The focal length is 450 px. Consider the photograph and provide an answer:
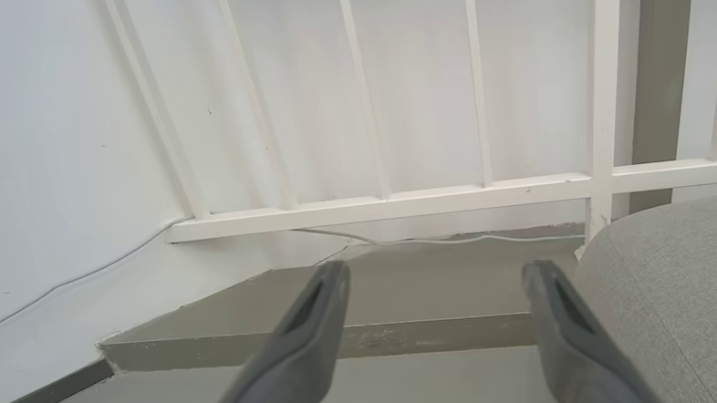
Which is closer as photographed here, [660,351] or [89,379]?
[660,351]

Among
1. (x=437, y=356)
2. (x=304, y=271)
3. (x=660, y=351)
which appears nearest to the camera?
(x=660, y=351)

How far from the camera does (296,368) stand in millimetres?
81

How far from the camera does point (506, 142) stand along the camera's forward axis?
101.8cm

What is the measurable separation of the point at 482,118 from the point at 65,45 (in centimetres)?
72.2

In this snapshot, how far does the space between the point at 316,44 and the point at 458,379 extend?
749 millimetres

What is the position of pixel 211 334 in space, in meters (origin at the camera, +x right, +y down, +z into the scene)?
(-0.287, 0.263, 0.915)

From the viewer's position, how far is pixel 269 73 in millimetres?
1044

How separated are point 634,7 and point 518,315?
0.682 meters

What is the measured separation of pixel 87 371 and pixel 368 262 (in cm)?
62.4

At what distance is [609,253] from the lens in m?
0.446

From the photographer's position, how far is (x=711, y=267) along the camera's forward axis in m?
0.340

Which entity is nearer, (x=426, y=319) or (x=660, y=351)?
(x=660, y=351)

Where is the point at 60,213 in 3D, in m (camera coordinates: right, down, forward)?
(-0.540, 0.024, 0.888)

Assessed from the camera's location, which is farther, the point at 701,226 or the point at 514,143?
the point at 514,143

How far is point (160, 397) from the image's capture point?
0.885 m

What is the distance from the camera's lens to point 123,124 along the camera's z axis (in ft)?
2.978

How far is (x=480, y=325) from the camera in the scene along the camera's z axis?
0.763m

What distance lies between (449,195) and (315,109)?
40.8cm

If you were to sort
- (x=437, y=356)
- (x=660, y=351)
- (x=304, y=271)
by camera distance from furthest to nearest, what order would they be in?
(x=304, y=271)
(x=437, y=356)
(x=660, y=351)

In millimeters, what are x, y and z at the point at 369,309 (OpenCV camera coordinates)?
(24, 209, 864)

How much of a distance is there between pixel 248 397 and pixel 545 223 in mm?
1050

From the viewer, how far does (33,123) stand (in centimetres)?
83.9
